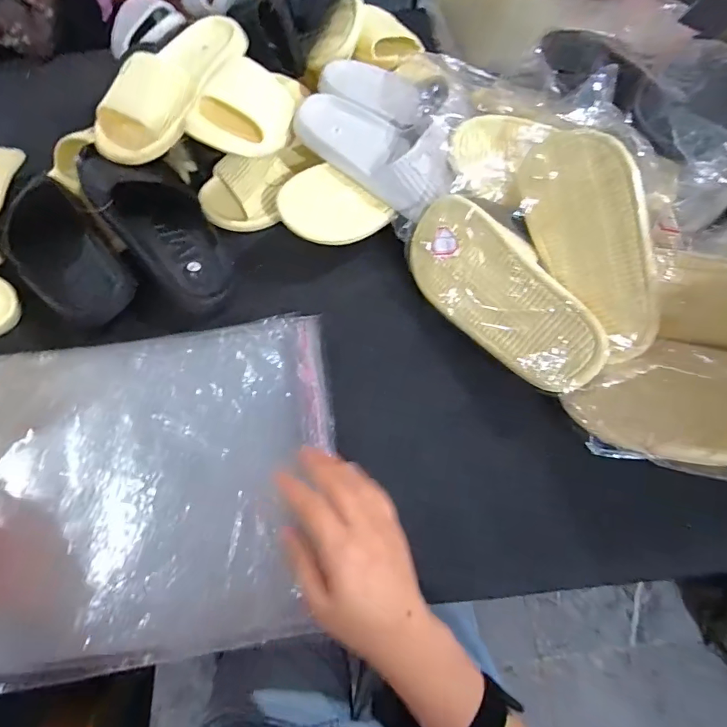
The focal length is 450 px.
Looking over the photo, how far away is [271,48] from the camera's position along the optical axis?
25.48 inches

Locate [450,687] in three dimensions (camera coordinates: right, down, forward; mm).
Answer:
(57, 212, 298)

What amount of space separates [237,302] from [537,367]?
0.346m

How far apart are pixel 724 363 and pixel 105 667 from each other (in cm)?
56.2

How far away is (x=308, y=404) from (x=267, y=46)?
545 mm

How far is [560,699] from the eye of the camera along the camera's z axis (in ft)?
3.308

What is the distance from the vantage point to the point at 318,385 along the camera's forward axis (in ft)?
1.529

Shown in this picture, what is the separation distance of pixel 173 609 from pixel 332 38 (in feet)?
2.315

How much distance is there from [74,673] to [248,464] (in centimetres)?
21.3

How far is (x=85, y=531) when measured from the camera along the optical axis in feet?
1.370

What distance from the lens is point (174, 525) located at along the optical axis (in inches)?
16.49

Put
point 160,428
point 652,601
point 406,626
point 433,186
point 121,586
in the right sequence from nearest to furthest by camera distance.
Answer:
1. point 406,626
2. point 121,586
3. point 160,428
4. point 433,186
5. point 652,601

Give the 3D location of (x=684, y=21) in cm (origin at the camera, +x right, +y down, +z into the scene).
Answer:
(48.0, -51.3, 67.2)

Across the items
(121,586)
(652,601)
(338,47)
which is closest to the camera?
(121,586)

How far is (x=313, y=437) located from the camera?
1.449 ft

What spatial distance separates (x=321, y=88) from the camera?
58.2cm

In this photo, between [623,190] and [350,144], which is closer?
[623,190]

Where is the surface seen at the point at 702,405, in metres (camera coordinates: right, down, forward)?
(0.276, 0.034, 0.370)

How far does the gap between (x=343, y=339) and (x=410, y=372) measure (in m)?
0.092

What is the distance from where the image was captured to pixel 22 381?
19.05 inches

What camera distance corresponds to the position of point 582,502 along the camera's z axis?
411mm

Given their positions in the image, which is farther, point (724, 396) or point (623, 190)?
point (623, 190)
